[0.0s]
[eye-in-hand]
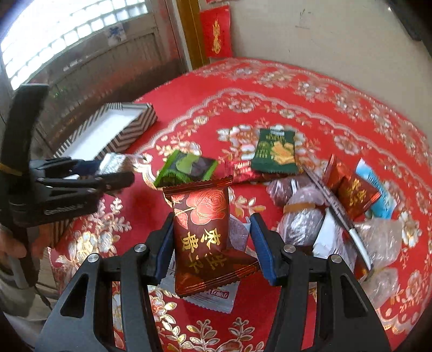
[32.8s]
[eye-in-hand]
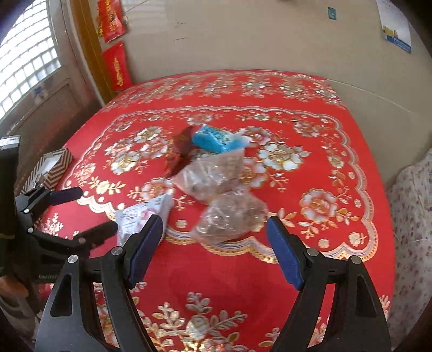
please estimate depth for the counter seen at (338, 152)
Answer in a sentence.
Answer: The depth of the counter seen at (338, 152) is 203 millimeters.
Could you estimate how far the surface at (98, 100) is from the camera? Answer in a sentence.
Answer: The range from the camera to the surface at (98, 100) is 680 millimeters.
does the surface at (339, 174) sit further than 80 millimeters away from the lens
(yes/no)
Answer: yes
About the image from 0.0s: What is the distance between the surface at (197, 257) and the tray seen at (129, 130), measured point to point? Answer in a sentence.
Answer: The distance of the surface at (197, 257) from the tray seen at (129, 130) is about 251 millimeters.
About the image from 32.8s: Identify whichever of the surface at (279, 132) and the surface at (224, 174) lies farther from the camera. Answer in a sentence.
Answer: Of the surface at (279, 132) and the surface at (224, 174), the one with the larger depth is the surface at (279, 132).
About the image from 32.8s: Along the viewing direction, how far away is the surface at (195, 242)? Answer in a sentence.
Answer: In camera coordinates, the surface at (195, 242) has a depth of 161 millimeters.
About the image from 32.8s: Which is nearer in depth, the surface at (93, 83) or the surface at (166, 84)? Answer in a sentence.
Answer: In the comparison between the surface at (93, 83) and the surface at (166, 84), the closer to the camera is the surface at (166, 84).
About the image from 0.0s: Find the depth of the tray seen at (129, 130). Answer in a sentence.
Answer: The tray seen at (129, 130) is at a depth of 256 millimeters.
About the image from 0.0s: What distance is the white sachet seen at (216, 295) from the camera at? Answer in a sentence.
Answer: The estimated depth of the white sachet seen at (216, 295) from the camera is 113 millimeters.
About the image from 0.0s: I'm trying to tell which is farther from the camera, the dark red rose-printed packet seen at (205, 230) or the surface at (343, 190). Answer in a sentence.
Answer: Comparing the dark red rose-printed packet seen at (205, 230) with the surface at (343, 190), the object at greater depth is the surface at (343, 190).
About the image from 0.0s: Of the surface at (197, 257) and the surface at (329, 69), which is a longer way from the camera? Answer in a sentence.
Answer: Between the surface at (197, 257) and the surface at (329, 69), the one lying at greater depth is the surface at (329, 69).
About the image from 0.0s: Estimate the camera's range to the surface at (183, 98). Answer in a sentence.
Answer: The surface at (183, 98) appears at a camera distance of 349 millimeters.
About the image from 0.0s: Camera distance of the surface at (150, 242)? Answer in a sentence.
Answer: From the lens, the surface at (150, 242) is about 81 millimeters away.
